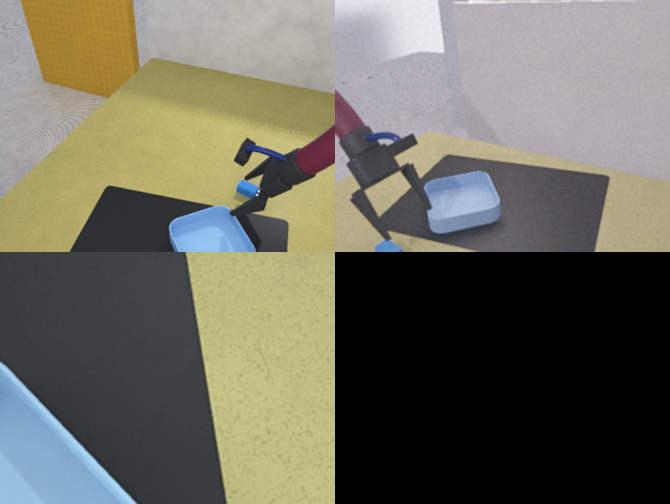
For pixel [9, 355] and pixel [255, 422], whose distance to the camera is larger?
pixel [9, 355]
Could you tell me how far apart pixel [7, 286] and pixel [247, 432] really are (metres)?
0.164
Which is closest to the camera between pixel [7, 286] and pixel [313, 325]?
pixel [313, 325]
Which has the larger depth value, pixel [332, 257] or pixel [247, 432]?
pixel [332, 257]
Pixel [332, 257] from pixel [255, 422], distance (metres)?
0.127
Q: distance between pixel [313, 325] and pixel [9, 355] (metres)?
0.165
